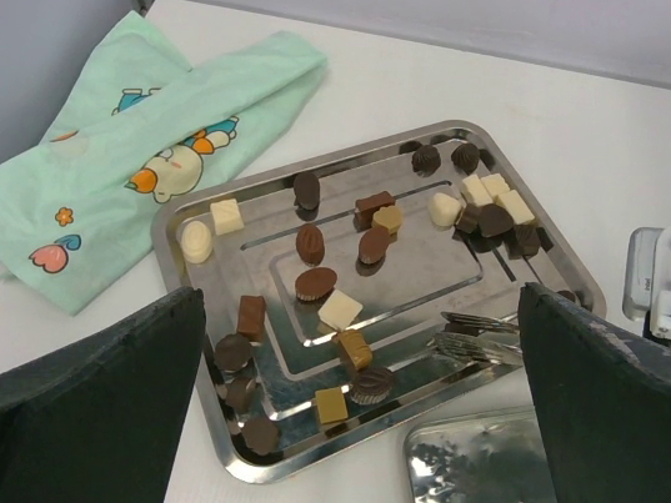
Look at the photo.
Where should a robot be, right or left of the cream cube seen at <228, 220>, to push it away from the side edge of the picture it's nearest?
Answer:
left
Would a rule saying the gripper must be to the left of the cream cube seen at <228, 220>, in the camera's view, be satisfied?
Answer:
no
